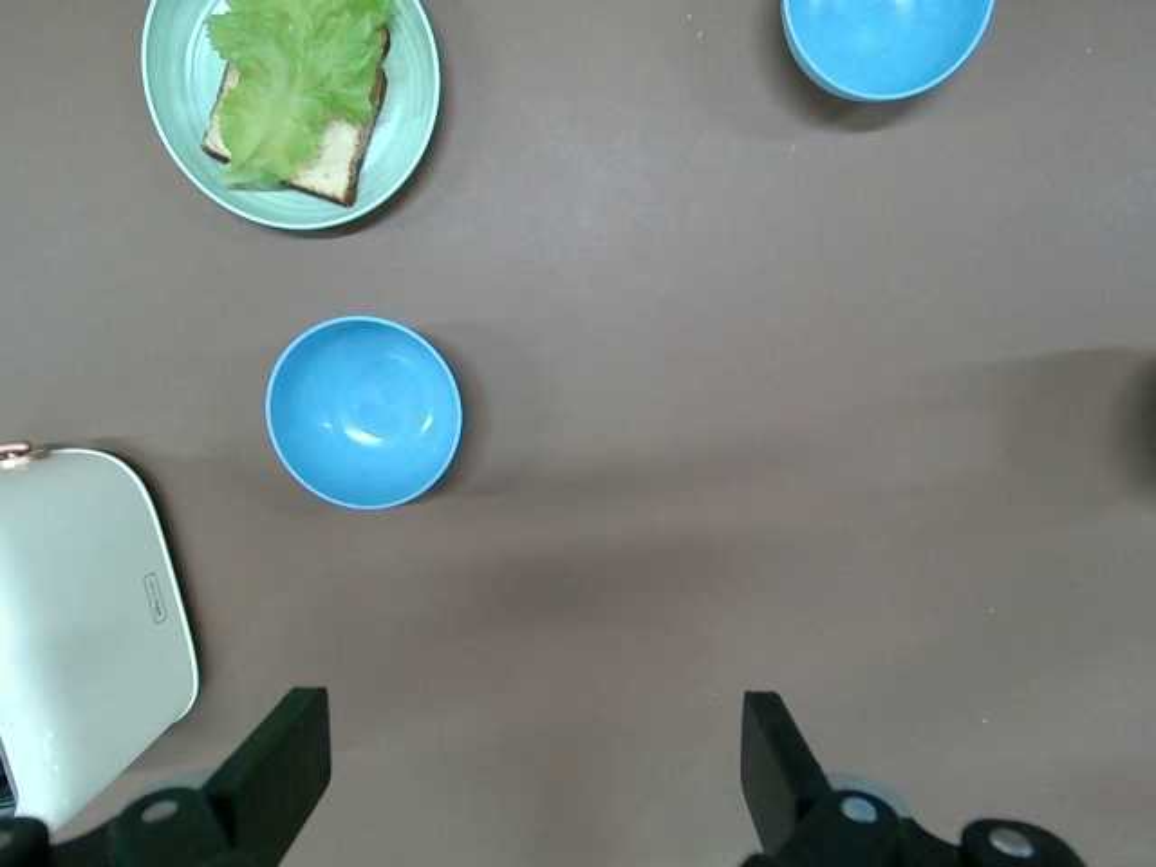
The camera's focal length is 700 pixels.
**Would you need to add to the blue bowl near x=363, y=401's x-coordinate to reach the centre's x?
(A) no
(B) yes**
(B) yes

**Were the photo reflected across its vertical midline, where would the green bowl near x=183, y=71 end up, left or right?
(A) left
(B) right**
(B) right

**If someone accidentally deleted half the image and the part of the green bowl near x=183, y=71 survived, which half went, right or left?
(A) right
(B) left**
(A) right

